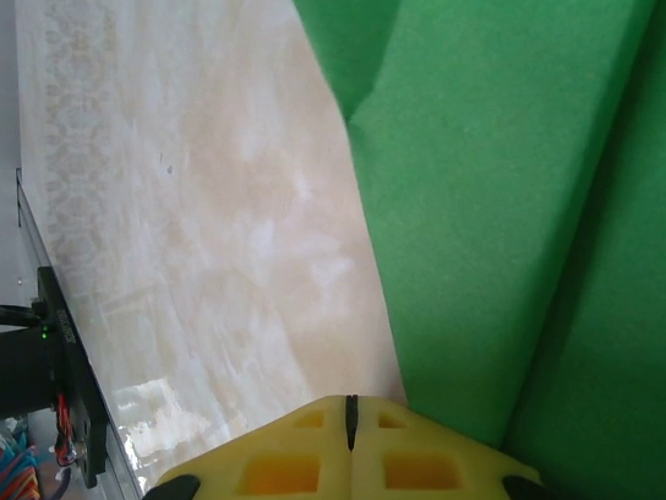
(1) Could you estimate how much farther the point at (15, 449) is from the camera than the point at (527, 429), in millimetres? Digits only.
Solution: 637
(2) For my depth test, please say which of the point at (367, 207) and the point at (595, 251) is the farther object.
Solution: point at (367, 207)
(3) Please identify which of the point at (181, 31) and the point at (358, 190) is nearest the camera.
Solution: point at (358, 190)
(4) What's the length of the vector from the point at (15, 449) to the point at (358, 190), in millimetres? Digits only.
Solution: 819
